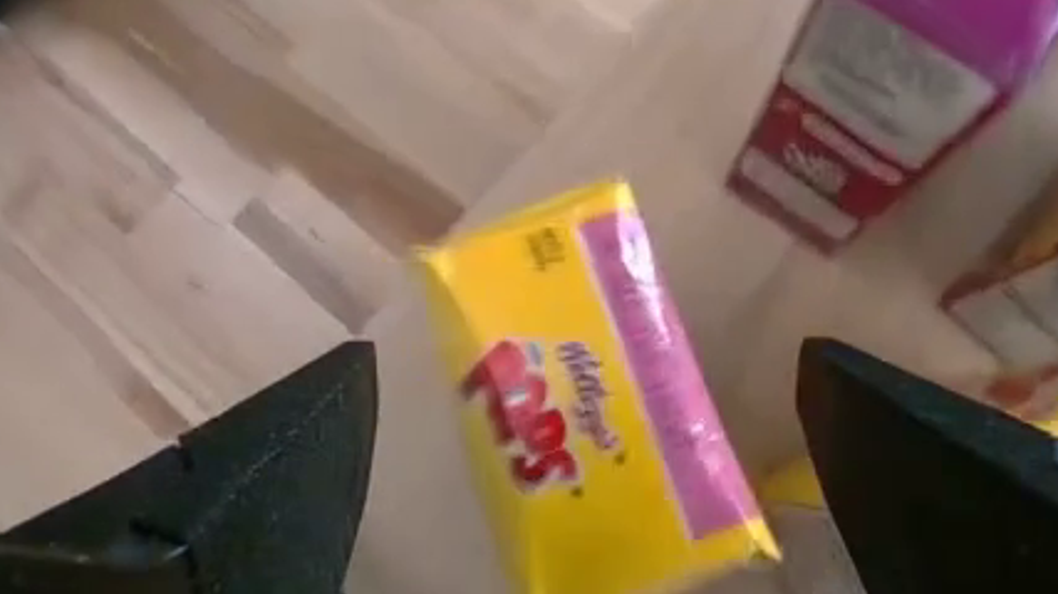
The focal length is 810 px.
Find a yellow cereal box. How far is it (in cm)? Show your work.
Pixel: (618, 496)
Opposite edges: (472, 457), (694, 367)
Span in pixels = √((694 - 472)² + (457 - 367)²) = 240 px
True span ≈ 4.0 cm
Distance from the camera = focal length × true span / span in pixels = 810 × 4.0 / 240 = 13.5 cm
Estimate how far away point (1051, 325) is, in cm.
20.8
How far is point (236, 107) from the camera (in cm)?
45.3
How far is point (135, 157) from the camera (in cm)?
45.0
